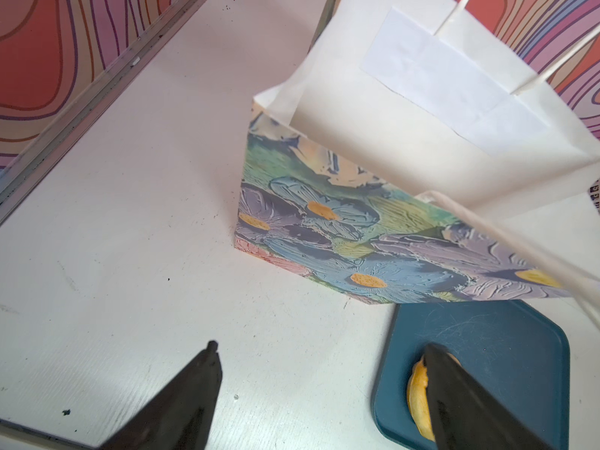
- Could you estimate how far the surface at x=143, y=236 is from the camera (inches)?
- Roughly 12.2 inches.
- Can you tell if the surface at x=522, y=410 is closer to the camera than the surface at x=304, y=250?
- nope
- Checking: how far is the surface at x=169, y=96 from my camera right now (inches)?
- Looks like 14.0 inches.
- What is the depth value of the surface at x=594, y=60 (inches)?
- The camera is 16.1 inches from the surface at x=594, y=60.
